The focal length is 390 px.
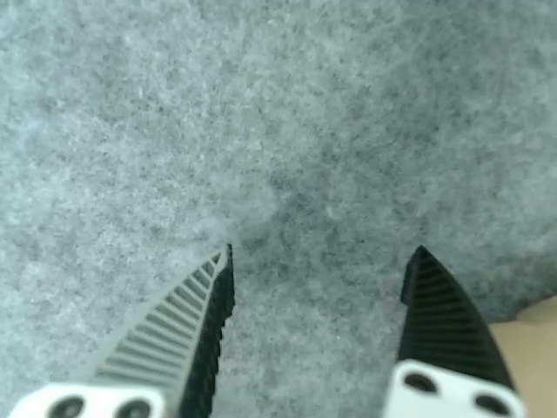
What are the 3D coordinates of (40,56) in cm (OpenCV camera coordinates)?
(-8.9, -5.8, 15.3)

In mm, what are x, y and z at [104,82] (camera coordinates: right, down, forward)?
(-65, -48, 156)

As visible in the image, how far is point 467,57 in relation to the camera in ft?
0.47

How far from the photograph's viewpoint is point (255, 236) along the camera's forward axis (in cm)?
16.8

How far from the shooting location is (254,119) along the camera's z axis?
16.1 centimetres

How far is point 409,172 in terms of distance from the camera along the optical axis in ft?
0.52

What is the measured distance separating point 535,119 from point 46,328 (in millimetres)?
211

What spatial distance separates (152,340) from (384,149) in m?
0.11

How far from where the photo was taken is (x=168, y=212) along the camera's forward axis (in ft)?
0.54

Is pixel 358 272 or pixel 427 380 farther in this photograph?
pixel 358 272

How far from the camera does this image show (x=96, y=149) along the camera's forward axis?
0.16 meters

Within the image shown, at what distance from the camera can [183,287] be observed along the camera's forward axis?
104 mm

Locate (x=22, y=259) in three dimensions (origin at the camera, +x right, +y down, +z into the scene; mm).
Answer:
(-104, 22, 167)

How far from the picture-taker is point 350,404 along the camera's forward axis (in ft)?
0.58

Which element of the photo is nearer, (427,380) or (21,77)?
(427,380)

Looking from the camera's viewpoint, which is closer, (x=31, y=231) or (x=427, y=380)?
(x=427, y=380)

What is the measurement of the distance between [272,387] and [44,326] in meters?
0.10

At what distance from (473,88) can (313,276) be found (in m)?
0.10

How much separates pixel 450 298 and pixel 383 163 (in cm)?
7.0

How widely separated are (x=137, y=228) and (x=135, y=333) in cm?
8.1

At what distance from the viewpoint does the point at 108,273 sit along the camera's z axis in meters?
0.17
